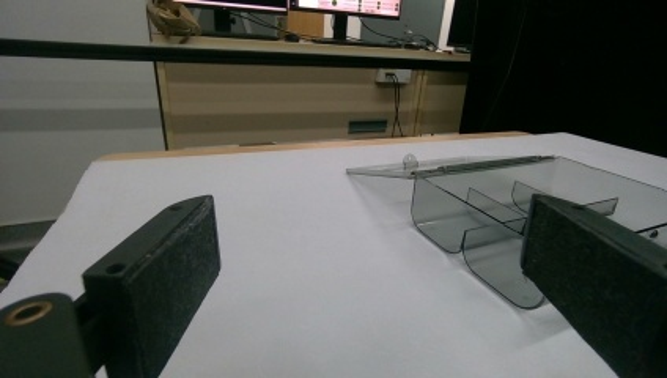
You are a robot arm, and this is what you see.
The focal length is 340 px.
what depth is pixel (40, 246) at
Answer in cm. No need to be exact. 23 centimetres
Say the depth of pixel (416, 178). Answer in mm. 268 millimetres
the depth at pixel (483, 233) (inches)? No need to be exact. 8 inches
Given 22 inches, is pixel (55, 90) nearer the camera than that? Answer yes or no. no
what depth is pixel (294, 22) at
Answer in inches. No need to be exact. 88 inches
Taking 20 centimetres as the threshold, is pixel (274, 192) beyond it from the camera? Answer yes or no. yes
